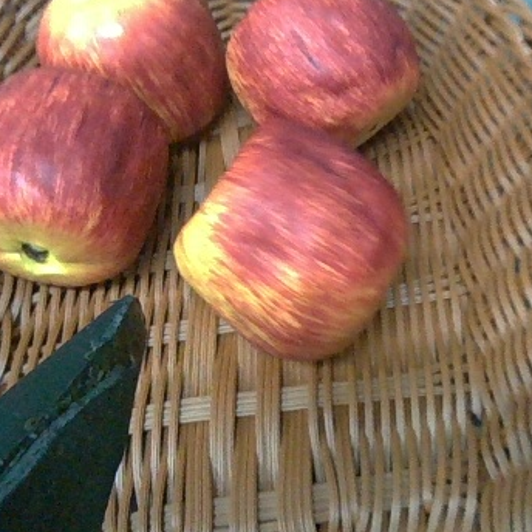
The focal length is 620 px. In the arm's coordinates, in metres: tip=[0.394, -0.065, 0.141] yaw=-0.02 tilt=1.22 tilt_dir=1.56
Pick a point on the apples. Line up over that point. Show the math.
Apples: at (297, 238)
Where the gripper would land: (363, 479)
Offset right in the picture ≈ -0.020 m
Offset up in the picture ≈ 0.049 m
Picture right, in the arm's axes = (cos(yaw), sin(yaw)) = (cos(-0.02), sin(-0.02)) = (1.000, -0.020)
Picture up, in the arm's axes = (-sin(yaw), cos(yaw)) = (0.020, 1.000)
Move = offset right · picture right + offset up · picture up = -0.020 · (1.000, -0.020) + 0.049 · (0.020, 1.000) = (-0.019, 0.049) m
Target = tip + move = (0.394, -0.065) + (-0.019, 0.049) = (0.375, -0.016) m
Length of the move = √((-0.019)² + 0.049²) = 0.053 m
Lined up before moving (within 0.02 m)? 0.053 ≥ 0.02, so no
